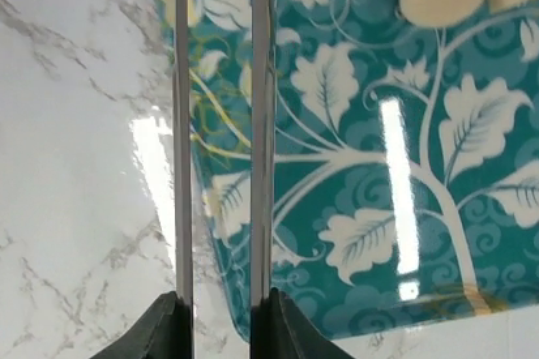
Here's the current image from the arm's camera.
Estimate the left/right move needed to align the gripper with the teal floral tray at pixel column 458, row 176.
13.1 centimetres right.
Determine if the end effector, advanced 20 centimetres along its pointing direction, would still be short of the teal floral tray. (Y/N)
N.
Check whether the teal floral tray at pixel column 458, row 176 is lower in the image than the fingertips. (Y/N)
N.
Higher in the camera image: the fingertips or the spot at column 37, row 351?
The fingertips.
